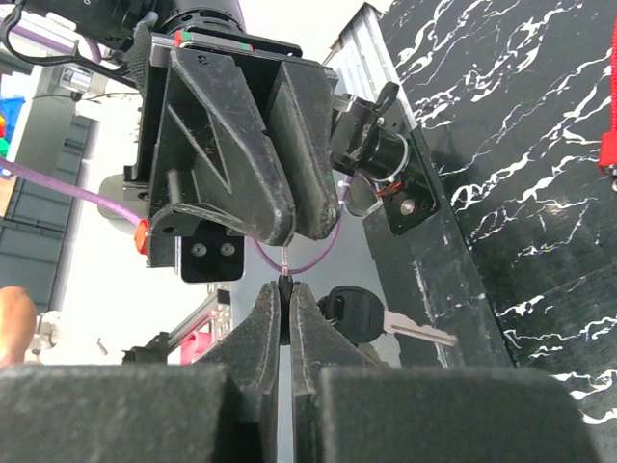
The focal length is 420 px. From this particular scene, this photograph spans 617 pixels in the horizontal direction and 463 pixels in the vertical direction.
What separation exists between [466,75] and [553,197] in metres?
0.195

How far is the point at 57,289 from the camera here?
2.024m

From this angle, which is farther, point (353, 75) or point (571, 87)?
point (353, 75)

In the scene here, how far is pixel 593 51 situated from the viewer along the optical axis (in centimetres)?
38.6

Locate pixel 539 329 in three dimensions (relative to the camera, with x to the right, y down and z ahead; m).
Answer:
(0.198, 0.084, 0.363)

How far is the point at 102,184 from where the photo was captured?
236.3cm

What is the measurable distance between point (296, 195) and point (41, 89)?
35.44 inches

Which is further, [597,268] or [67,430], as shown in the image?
[597,268]

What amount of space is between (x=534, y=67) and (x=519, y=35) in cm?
5.1

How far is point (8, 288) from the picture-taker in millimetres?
855

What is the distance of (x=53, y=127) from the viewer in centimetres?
88.8

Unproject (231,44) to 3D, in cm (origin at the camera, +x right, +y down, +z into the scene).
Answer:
(-3.0, -7.3, 16.4)

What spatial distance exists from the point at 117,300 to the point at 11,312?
1.459 m

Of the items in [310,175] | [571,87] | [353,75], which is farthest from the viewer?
[353,75]

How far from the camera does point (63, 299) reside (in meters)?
2.016

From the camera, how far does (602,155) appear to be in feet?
1.112

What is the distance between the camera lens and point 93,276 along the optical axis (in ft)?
7.134
